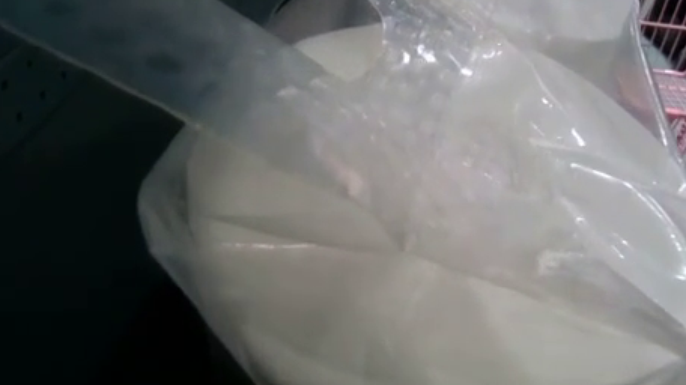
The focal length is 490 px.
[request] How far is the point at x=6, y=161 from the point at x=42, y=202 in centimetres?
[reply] 4.7
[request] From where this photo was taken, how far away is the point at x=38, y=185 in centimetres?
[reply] 32.8
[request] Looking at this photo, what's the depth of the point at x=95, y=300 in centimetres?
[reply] 27.9
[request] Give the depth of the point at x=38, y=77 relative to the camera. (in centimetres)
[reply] 36.1
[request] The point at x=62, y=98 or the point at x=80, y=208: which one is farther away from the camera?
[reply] point at x=62, y=98
